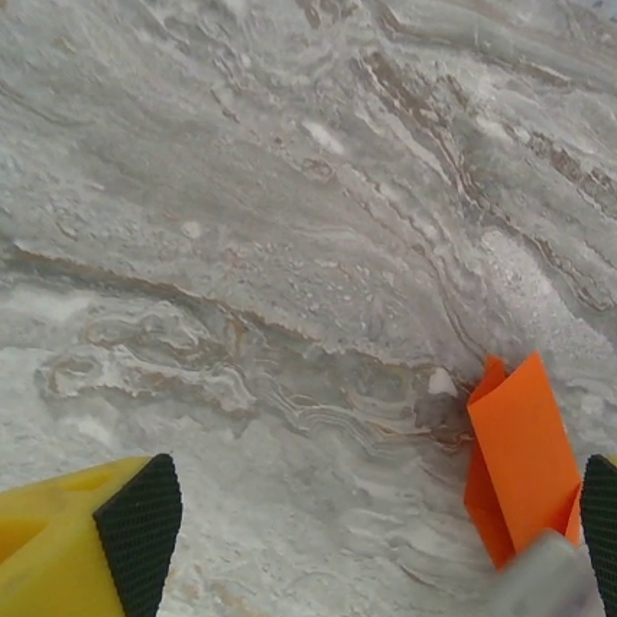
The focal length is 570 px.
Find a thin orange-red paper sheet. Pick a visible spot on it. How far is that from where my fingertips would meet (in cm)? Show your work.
Where the fingertips would meet: at (380, 487), depth ~ 9.3 cm
Thin orange-red paper sheet: at (525, 476), depth ~ 34.3 cm
Ahead = object depth - fingertip depth = 34.3 - 9.3 = 25.0 cm
Right of the fingertips ~ 9.1 cm
Down from the fingertips ~ 8.8 cm
Total distance = sqrt(ahead**2 + right**2 + down**2) = sqrt(25.0**2 + 9.1**2 + 8.8**2) = 28.0 cm
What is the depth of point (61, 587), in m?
0.061
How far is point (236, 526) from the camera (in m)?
0.282
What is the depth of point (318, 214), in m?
0.361
